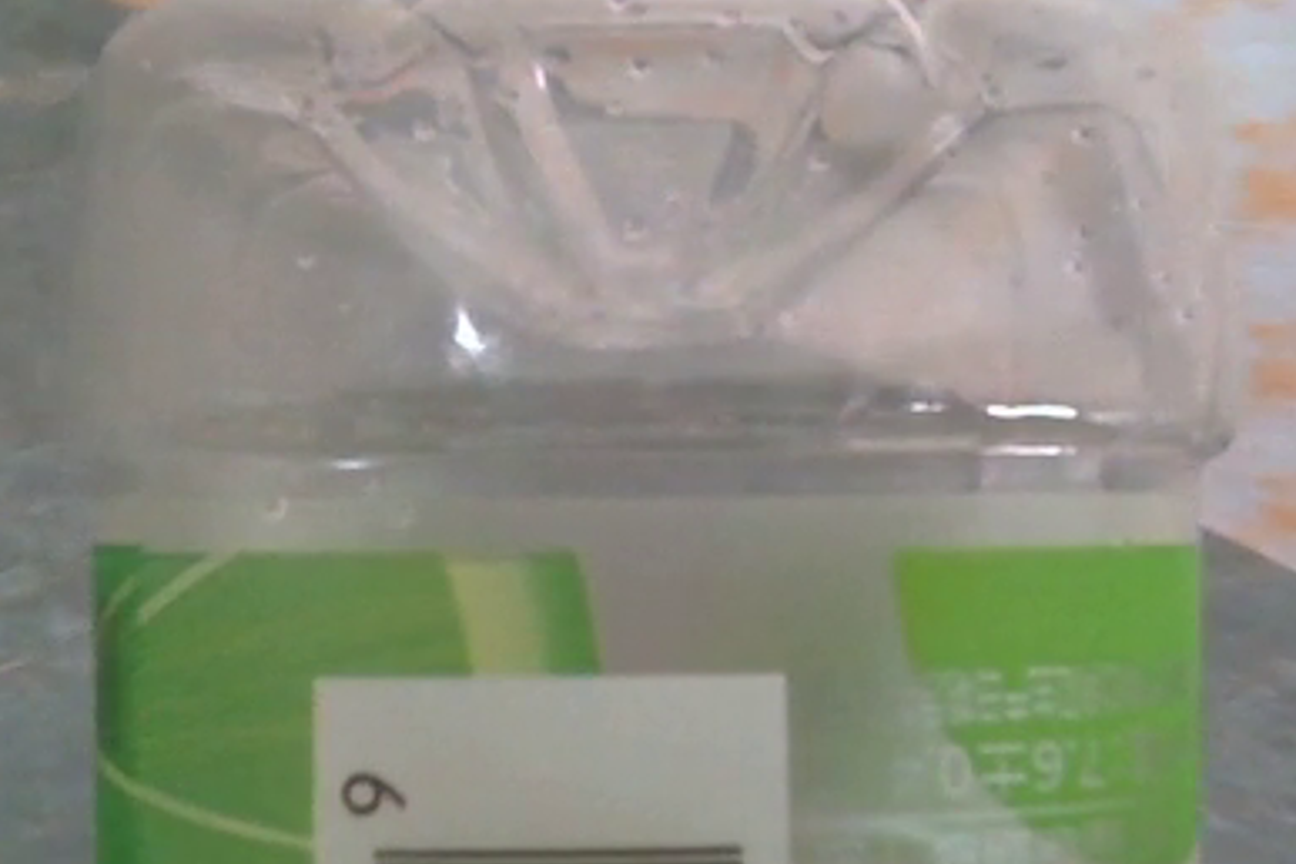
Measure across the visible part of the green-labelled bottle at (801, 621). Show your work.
Real size: about 5.3 cm
Edges: (98, 621), (1197, 621)
Apparent size = 1197 - 98 = 1099 px
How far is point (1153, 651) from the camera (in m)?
0.062
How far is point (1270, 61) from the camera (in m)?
0.387
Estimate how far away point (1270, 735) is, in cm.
53.0
